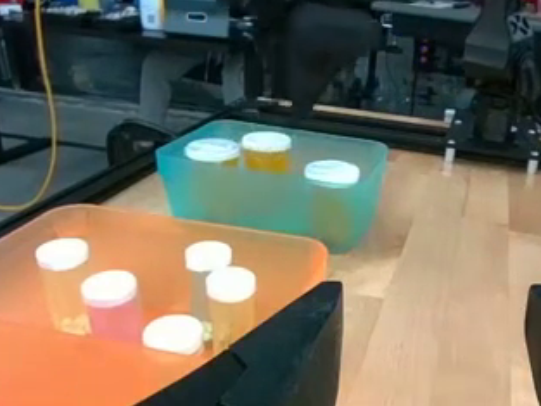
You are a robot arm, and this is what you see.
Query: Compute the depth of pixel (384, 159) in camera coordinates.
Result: Approximately 50.6 centimeters.
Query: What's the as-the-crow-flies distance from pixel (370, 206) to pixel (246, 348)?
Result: About 42.7 centimeters.
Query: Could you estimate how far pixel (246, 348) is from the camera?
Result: Looks like 7.9 centimeters.
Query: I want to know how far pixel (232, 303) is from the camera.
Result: Somewhere near 30.8 centimeters.
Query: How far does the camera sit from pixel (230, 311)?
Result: It's roughly 31.0 centimeters from the lens.
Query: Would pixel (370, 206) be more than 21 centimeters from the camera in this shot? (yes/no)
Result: Yes
